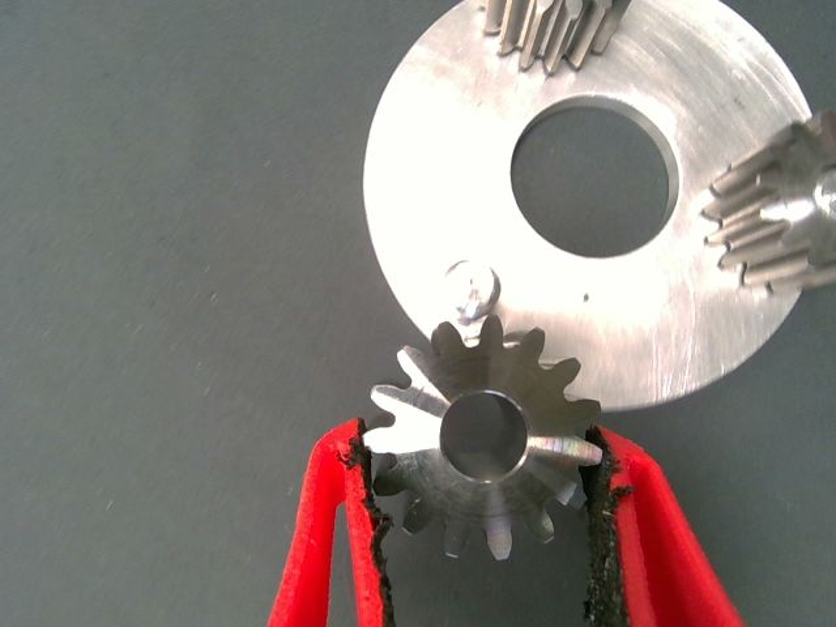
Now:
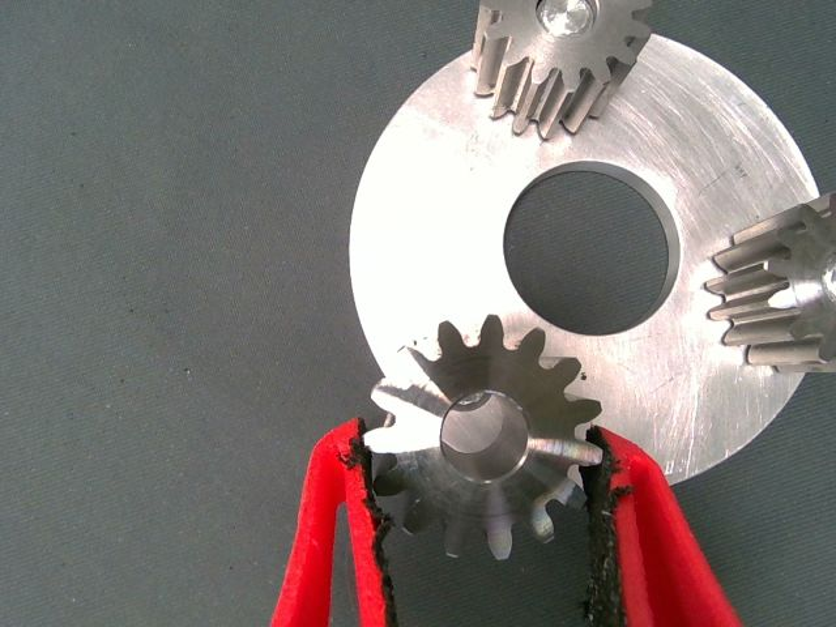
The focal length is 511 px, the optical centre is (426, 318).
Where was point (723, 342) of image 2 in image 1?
[720, 265]
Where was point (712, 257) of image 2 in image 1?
[710, 185]
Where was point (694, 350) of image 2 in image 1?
[692, 274]
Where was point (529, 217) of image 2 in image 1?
[535, 150]
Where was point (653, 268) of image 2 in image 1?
[654, 198]
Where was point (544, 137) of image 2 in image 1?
[549, 72]
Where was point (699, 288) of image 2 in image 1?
[697, 214]
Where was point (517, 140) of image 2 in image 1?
[524, 76]
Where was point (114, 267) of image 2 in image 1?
[145, 199]
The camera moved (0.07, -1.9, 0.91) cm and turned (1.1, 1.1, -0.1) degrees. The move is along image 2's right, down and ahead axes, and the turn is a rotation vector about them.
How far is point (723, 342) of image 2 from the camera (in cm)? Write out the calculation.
In image 1: (720, 265)
Lens distortion: small
With the camera's turn undone = (720, 265) rotated by (-1.1, -1.1, 0.1) degrees = (707, 276)
Parallax in y = 276 − 342 = -66 px
Pixels from centre = 276 − 318 = -42 px
Depth = (focal length × move down − pixels from centre × move ahead) ÷ parallax = (511 × (-1.9) − (-42) × 0.91) ÷ (-66) = (-970.9 − (-38.22)) ÷ (-66) = -932.68 ÷ (-66) = 14.1 cm
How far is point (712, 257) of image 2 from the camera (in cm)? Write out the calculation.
In image 1: (710, 185)
Lens distortion: small
With the camera's turn undone = (710, 185) rotated by (-1.1, -1.1, 0.1) degrees = (696, 197)
Parallax in y = 197 − 257 = -60 px
Pixels from centre = 197 − 318 = -121 px
Depth = (focal length × move down − pixels from centre × move ahead) ÷ parallax = (511 × (-1.9) − (-121) × 0.91) ÷ (-60) = (-970.9 − (-110.11)) ÷ (-60) = -860.79 ÷ (-60) = 14.3 cm
